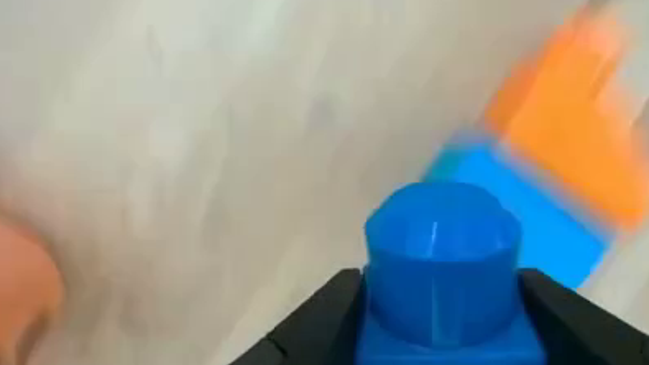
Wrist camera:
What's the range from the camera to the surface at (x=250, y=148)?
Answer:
about 19.7 cm
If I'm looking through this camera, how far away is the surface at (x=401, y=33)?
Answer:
about 19.7 cm
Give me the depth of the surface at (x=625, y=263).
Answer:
about 21.4 cm
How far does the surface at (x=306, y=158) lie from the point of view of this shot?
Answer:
about 19.9 cm
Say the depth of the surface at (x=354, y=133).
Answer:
about 20.0 cm
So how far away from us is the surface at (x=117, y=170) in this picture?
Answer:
about 19.5 cm
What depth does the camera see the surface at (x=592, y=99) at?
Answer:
about 17.5 cm
